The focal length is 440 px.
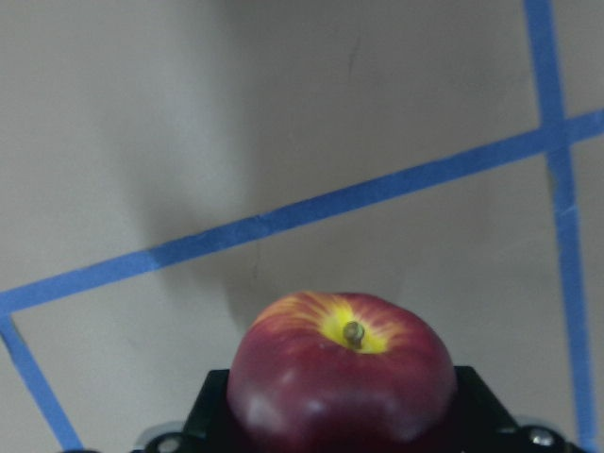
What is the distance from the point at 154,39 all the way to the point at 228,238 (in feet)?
0.296

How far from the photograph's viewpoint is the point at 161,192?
199 mm

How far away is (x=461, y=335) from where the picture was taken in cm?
22.1

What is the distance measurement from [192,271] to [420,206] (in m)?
0.111

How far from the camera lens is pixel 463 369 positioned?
14.4 centimetres

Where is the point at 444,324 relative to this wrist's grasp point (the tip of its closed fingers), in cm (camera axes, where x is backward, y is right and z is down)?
(-5.9, 5.8, -0.9)

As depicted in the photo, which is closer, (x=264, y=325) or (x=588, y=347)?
(x=264, y=325)

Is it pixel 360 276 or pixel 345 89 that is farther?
pixel 360 276

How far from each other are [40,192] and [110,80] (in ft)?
0.198

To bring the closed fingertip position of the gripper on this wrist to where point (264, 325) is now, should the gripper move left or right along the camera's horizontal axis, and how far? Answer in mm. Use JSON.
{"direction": "left", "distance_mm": 26}

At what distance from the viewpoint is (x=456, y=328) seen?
0.721 ft

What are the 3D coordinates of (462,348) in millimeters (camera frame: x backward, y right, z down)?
(-223, 81, 61)

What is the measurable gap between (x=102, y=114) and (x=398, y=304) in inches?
6.40

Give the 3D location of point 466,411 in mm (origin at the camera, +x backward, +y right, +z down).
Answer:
(-132, 49, 55)

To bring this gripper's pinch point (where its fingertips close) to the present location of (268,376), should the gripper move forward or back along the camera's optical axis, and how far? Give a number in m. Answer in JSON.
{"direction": "back", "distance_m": 0.031}

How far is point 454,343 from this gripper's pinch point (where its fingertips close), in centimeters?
8.9

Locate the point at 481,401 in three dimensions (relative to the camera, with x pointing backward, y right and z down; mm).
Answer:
(-125, 50, 49)

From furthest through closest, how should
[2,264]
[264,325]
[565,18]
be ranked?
[2,264], [565,18], [264,325]

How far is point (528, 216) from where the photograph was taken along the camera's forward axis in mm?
203

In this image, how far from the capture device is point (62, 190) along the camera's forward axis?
19.8cm

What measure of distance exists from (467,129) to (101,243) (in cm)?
17.4

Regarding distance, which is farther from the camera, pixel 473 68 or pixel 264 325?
pixel 473 68

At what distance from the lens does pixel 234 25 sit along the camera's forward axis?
0.593ft

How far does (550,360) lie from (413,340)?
4.97 inches

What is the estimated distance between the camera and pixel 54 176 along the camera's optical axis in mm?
197

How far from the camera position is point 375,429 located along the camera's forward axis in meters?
0.120

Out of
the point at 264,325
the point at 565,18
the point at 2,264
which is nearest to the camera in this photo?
the point at 264,325
